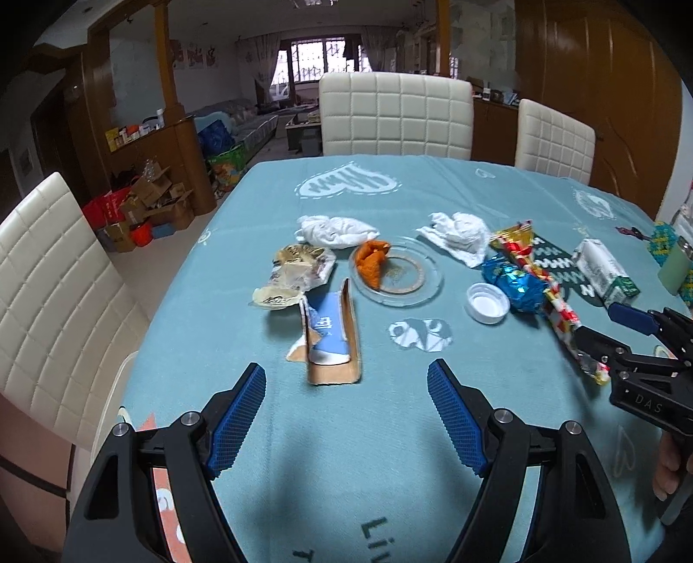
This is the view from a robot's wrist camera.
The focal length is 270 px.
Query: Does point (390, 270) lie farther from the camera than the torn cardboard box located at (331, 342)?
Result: yes
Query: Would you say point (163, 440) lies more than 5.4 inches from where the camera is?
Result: no
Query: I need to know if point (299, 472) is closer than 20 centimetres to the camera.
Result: yes
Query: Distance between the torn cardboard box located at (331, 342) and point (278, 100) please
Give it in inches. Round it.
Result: Point (278, 100) lies at a distance from the torn cardboard box located at (331, 342) of about 235 inches.
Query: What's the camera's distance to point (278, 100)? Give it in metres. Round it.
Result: Seen from the camera, point (278, 100) lies at a depth of 4.33 metres.
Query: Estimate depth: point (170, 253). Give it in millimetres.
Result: Point (170, 253) appears at a camera distance of 1619 millimetres.
